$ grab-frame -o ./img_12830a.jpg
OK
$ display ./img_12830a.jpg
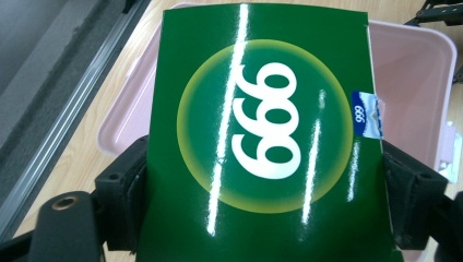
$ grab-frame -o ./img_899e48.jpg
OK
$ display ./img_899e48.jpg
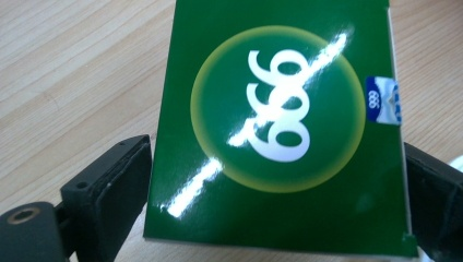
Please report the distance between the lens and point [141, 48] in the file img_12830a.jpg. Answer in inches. 17.1
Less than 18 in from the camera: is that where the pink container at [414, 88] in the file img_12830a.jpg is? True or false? true
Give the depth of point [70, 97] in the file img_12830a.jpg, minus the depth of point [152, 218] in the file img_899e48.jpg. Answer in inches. 42.8
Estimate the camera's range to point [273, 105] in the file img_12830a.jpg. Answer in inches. 3.0
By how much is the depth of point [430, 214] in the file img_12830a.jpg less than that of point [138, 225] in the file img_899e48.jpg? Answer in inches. 2.9
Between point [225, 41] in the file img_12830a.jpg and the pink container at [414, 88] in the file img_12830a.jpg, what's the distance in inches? 10.9
